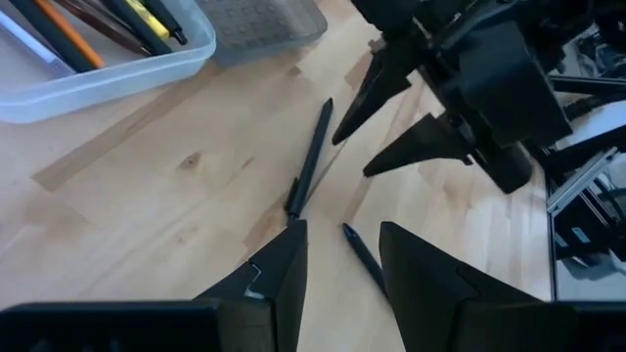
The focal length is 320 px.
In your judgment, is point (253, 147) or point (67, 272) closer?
point (67, 272)

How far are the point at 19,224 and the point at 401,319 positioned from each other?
0.18 meters

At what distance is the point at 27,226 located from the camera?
0.507 feet

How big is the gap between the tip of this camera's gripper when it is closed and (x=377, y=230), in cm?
18.9

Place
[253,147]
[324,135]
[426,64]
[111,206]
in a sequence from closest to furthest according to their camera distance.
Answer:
[111,206] → [426,64] → [253,147] → [324,135]

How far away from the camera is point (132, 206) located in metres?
0.18

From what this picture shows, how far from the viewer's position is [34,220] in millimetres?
157

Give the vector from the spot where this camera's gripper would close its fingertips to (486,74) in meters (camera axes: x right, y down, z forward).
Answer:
(0.070, -0.069, 0.038)

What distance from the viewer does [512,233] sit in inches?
17.41

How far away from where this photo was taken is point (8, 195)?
15.5cm

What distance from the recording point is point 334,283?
243mm

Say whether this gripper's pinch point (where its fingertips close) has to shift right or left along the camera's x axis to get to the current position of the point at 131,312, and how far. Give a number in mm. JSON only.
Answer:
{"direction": "left", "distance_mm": 30}

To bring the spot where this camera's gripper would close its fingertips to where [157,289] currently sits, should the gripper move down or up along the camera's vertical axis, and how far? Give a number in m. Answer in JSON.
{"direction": "down", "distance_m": 0.042}

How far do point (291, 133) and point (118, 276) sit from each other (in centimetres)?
16.5

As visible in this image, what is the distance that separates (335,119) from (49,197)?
23.0 cm

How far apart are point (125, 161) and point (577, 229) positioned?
800 millimetres

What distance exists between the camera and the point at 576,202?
0.61 meters

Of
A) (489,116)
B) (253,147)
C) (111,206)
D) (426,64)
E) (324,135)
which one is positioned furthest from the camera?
(324,135)

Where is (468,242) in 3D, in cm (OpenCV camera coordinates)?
(17.9, 7.2, 37.0)

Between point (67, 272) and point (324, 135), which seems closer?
point (67, 272)

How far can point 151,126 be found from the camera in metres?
0.21

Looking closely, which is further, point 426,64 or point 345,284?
point 345,284

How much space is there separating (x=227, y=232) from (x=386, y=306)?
5.80 inches

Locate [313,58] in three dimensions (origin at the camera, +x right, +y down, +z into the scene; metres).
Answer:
(-0.002, -0.128, 0.329)

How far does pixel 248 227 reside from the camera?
22.0 centimetres

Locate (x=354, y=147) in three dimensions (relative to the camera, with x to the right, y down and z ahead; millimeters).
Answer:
(39, -33, 315)

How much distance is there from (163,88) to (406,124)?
0.27 m
